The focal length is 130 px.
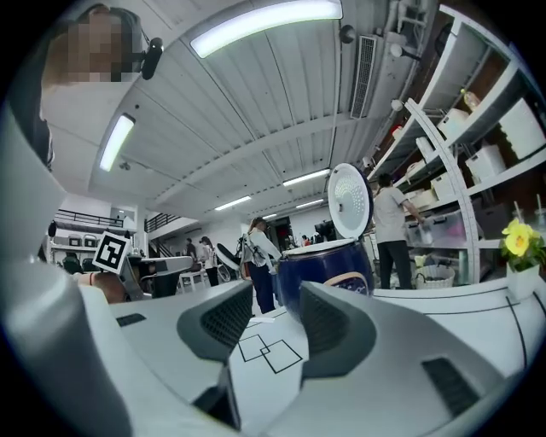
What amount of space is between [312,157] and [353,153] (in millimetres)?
1174

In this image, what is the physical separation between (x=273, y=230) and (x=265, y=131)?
3521 mm

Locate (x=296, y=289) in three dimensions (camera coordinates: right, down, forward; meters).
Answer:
(0.050, 0.171, 0.290)

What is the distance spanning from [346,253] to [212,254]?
3.178 m

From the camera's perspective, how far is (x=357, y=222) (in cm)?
37.8

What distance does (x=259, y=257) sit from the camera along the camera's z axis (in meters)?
1.564

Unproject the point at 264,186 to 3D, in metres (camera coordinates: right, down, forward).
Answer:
(-0.368, -1.013, 3.852)

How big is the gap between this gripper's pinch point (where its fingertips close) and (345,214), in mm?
452

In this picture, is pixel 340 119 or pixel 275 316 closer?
pixel 275 316

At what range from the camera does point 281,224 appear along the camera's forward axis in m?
4.880

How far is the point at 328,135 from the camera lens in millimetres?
2201

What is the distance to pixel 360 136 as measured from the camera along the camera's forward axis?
7.366 feet

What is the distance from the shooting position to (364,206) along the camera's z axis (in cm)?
32.6

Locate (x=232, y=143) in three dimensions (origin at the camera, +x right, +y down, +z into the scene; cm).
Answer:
(-77.0, -134.0, 201.9)

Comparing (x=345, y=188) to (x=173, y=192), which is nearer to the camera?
(x=345, y=188)

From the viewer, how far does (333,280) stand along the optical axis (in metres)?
0.248

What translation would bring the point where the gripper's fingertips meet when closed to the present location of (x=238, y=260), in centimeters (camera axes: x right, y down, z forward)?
(-46.1, 46.0, 142.1)

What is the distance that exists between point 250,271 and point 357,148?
3634 mm

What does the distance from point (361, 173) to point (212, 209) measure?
4742 mm

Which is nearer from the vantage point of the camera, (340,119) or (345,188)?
(345,188)

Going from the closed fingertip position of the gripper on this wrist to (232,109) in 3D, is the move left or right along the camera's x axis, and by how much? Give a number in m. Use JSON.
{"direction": "left", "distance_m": 0.591}

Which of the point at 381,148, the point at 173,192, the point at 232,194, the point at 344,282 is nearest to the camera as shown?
the point at 344,282

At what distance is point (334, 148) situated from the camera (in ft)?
8.559

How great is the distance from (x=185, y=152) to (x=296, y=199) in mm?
3687

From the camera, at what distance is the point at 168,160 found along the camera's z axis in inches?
73.12

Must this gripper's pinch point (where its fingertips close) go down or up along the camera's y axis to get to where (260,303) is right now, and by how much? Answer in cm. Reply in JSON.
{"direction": "down", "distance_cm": 105.0}

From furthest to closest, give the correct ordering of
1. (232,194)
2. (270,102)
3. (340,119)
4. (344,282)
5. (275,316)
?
(232,194) → (340,119) → (270,102) → (275,316) → (344,282)
